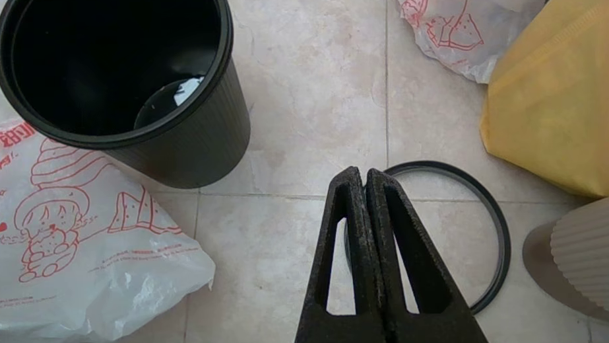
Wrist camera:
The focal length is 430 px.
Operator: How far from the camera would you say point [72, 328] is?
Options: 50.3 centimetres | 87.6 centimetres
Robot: 50.3 centimetres
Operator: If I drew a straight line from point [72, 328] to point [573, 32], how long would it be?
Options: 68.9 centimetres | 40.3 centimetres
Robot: 68.9 centimetres
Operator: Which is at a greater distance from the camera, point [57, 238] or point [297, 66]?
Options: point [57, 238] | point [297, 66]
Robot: point [297, 66]
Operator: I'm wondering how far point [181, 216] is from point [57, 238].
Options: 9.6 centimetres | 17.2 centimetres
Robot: 17.2 centimetres
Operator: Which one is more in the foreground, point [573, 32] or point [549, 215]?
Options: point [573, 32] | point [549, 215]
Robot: point [573, 32]
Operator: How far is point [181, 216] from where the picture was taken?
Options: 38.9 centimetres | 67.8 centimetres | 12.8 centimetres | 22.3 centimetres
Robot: 67.8 centimetres
